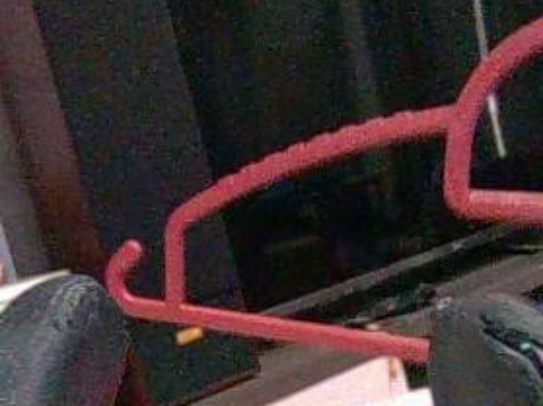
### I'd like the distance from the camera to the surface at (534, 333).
8.0 cm

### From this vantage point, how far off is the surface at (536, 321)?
8.3 cm

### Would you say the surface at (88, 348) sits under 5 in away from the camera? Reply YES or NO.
YES

